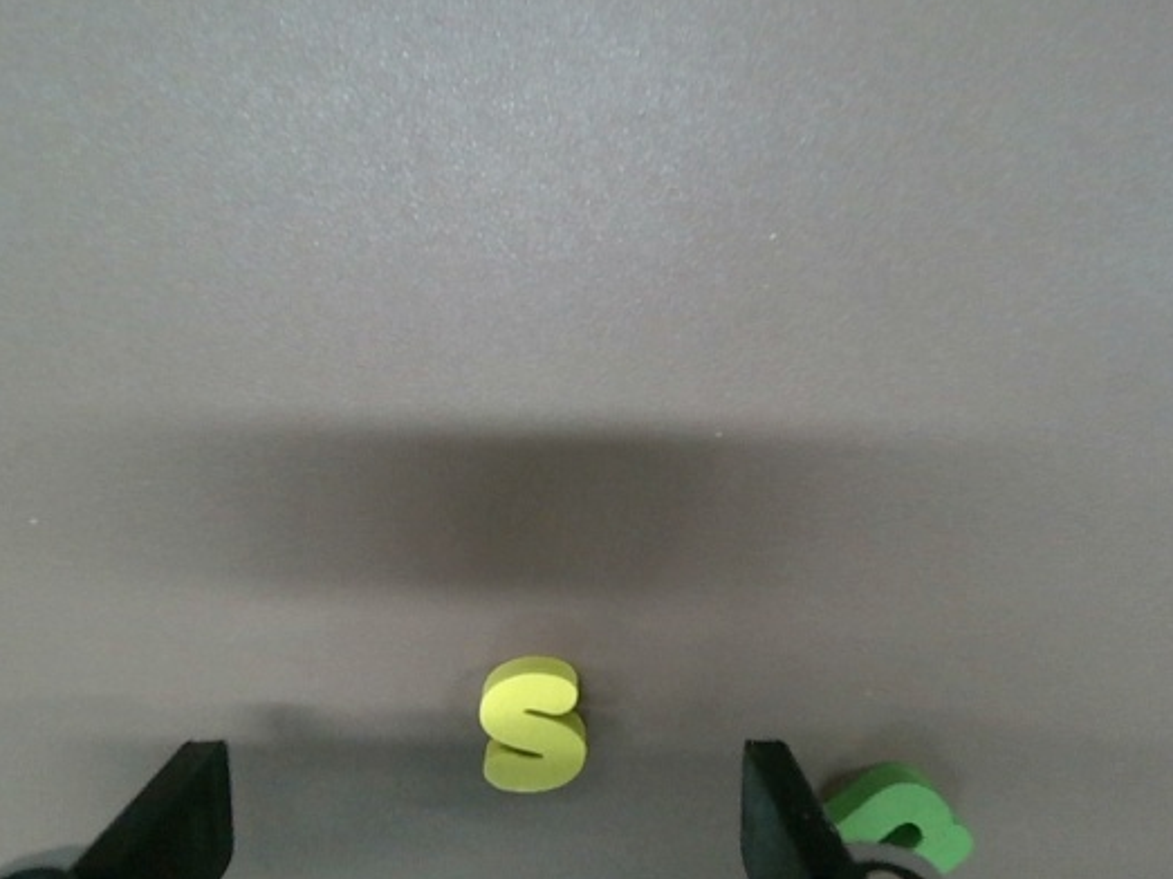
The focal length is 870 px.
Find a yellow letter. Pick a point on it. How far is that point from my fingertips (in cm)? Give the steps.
Where the fingertips would meet: at (488, 760), depth ≈ 16.4 cm
Yellow letter: at (528, 696), depth ≈ 16.5 cm
Ahead = object depth − fingertip depth = 16.5 − 16.4 = 0.1 cm
Right of the fingertips ≈ 0.8 cm
Down from the fingertips ≈ -1.2 cm
Straight-line distance = √(ahead² + right² + down²) = √(0.1² + 0.8² + (-1.2)²) = 1.4 cm
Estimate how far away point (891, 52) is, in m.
0.154
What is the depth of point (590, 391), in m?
0.162
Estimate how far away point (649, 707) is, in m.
0.172
